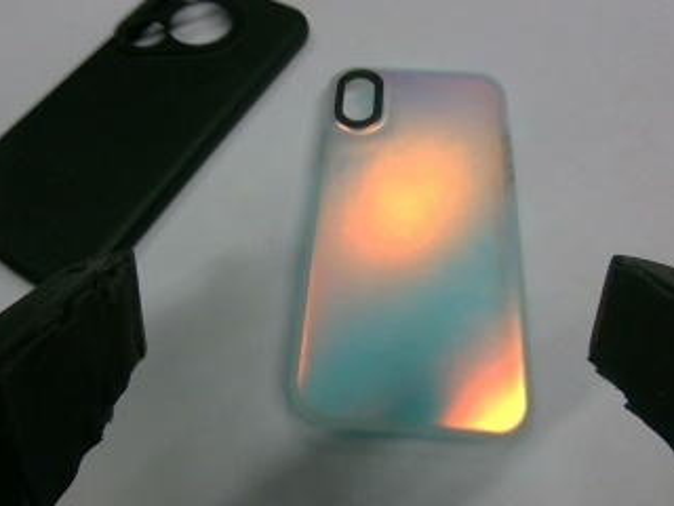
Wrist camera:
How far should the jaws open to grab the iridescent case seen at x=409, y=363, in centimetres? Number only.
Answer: 7.8
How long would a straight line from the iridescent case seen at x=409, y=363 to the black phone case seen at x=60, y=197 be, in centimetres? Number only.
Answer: 14.2
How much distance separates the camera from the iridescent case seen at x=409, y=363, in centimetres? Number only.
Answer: 15.2
